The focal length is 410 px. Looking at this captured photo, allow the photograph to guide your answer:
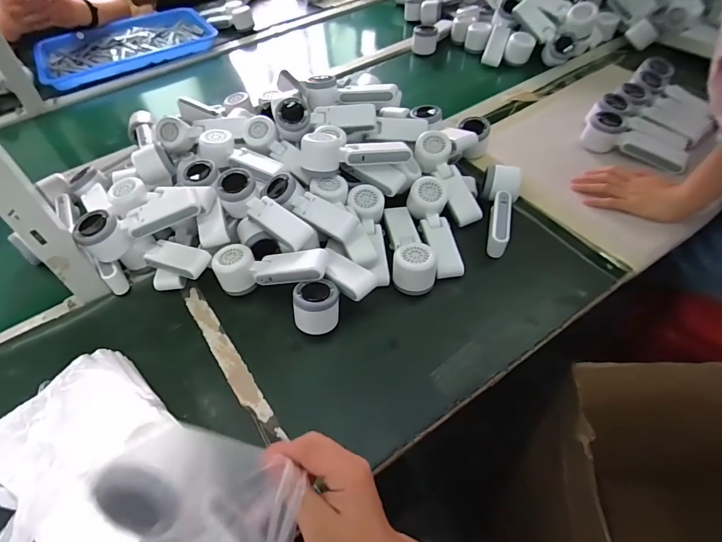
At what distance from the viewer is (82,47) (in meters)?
1.104

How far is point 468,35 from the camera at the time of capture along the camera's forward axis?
1013mm

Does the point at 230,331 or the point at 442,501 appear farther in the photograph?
the point at 442,501

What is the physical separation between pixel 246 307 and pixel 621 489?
3.419 feet

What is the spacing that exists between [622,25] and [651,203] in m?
0.597

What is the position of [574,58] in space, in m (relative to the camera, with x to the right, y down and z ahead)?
(0.482, -0.486, 0.978)

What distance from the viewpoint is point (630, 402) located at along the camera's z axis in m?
0.898

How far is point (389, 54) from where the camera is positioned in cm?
106.8

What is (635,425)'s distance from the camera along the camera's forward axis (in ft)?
2.956

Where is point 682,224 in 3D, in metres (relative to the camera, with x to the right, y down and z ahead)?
(0.461, -0.067, 0.633)

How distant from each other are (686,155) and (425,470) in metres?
0.685

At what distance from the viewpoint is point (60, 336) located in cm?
51.5

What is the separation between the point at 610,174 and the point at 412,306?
400 mm

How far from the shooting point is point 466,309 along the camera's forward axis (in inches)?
22.70

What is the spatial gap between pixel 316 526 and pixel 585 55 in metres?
1.114

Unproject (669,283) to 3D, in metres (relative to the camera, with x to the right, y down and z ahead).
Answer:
(0.564, 0.024, 0.806)

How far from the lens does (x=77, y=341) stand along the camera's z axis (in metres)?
0.515

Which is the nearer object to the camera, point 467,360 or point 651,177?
point 467,360

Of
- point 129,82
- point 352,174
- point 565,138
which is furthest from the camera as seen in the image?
point 129,82

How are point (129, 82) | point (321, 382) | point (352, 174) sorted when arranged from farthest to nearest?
point (129, 82) → point (352, 174) → point (321, 382)

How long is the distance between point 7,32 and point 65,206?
2.438ft

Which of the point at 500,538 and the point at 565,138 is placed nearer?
the point at 500,538

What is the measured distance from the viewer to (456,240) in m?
0.629
